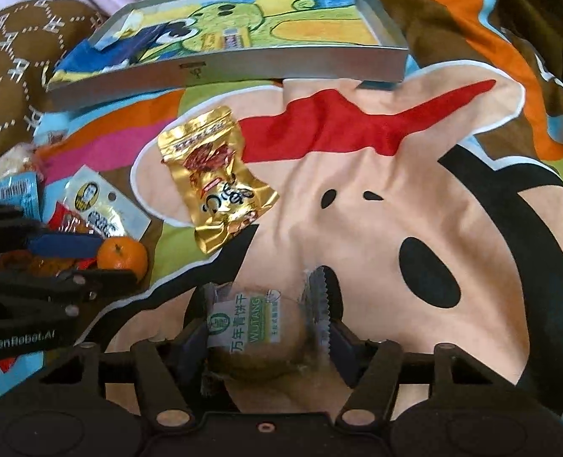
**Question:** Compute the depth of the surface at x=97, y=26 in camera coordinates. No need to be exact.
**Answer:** around 0.34 m

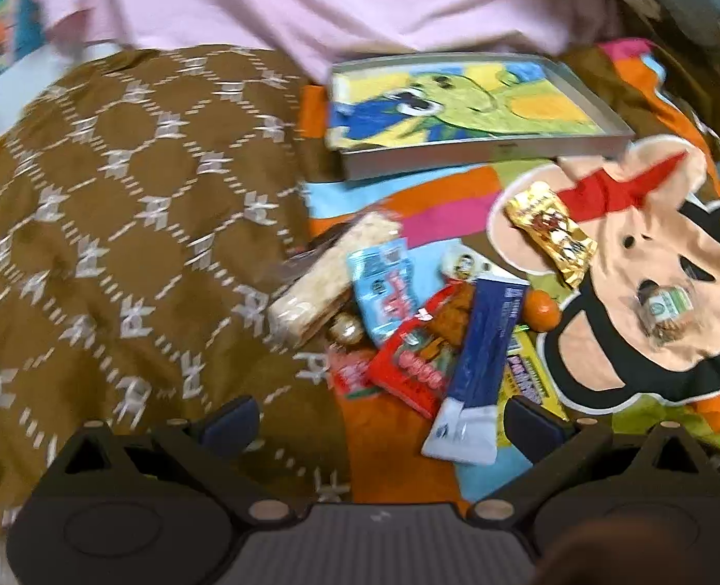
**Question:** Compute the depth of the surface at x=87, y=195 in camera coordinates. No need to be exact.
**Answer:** around 0.28 m

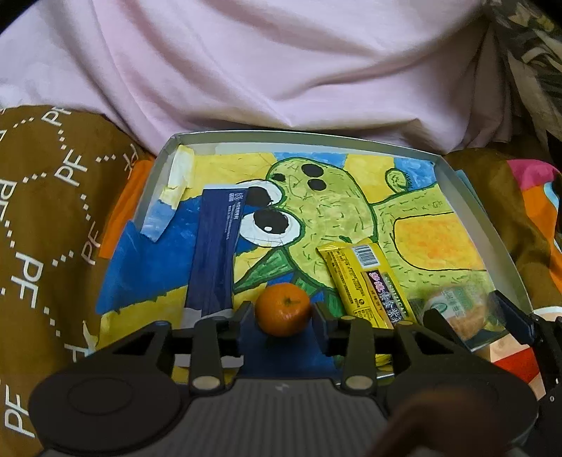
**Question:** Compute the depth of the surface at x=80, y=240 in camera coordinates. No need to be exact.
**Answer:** around 0.16 m

